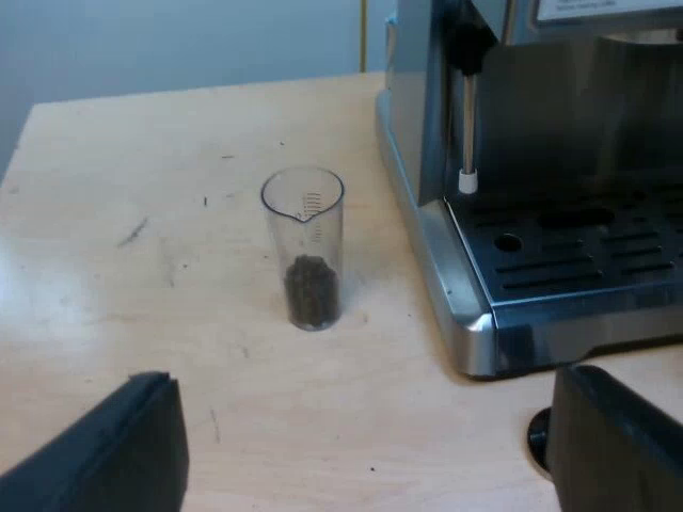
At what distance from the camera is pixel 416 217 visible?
1.564ft

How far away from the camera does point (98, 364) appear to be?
44.8cm

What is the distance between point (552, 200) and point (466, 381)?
0.149m

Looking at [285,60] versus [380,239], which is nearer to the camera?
[380,239]

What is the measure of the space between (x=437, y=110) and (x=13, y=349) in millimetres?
337

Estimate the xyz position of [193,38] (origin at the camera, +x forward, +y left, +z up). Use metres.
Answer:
(1.122, 0.269, 0.402)

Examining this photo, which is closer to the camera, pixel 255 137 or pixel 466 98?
pixel 466 98

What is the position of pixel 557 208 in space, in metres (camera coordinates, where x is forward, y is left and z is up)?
(0.465, -0.148, 0.046)

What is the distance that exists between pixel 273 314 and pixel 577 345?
211 mm

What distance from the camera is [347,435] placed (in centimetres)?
40.2

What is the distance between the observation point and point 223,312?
479 mm

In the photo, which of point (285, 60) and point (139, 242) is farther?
point (285, 60)

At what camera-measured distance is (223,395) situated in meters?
0.427

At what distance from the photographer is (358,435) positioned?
0.402 m

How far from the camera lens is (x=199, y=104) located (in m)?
0.690

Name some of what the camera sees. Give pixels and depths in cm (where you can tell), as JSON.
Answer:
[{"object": "clear measuring glass", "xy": [305, 248]}, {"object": "steel espresso machine", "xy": [534, 181], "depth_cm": 48.2}]

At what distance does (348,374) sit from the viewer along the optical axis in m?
0.435

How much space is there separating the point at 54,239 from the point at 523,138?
0.382 m
